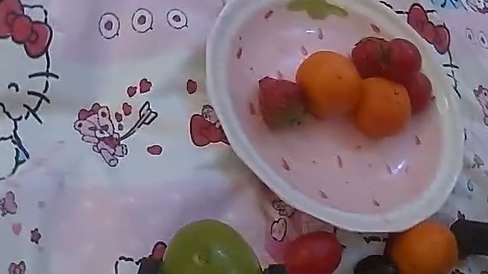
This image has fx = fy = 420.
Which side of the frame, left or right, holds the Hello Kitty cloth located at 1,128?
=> left
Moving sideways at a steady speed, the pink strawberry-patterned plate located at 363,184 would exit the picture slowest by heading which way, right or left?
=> left
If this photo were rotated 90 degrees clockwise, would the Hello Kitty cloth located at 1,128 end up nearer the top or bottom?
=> top
